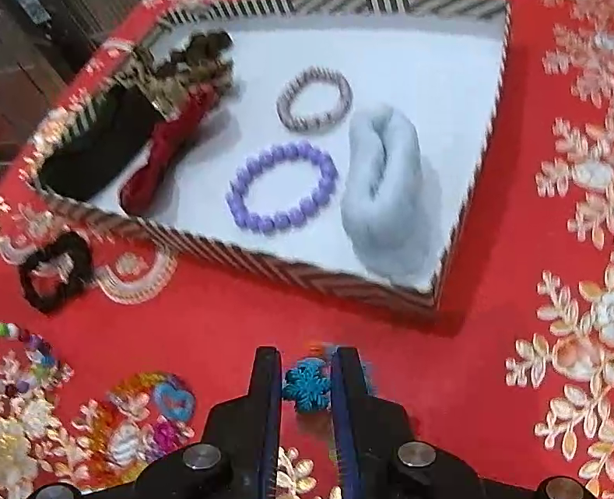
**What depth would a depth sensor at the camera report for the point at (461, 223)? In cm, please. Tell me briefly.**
The point at (461, 223) sits about 21.2 centimetres away.

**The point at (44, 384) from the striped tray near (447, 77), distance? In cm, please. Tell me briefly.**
Straight line: 34.3 centimetres.

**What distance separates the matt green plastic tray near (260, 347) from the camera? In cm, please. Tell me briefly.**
I don't see any matt green plastic tray in this image.

